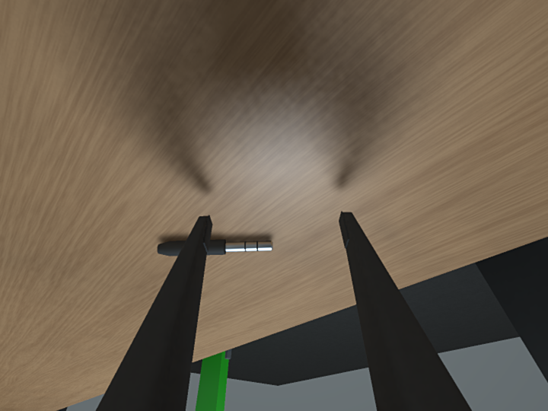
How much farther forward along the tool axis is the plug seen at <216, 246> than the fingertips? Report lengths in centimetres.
0.7 centimetres
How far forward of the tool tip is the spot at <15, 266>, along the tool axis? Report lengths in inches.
0.5 inches
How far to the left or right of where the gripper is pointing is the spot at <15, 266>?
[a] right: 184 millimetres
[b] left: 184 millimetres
b
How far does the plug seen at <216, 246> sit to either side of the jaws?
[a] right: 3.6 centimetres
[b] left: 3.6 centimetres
b
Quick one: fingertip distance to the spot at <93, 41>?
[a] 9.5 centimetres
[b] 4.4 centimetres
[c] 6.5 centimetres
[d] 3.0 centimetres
a
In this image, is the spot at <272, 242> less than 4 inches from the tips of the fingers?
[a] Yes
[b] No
a
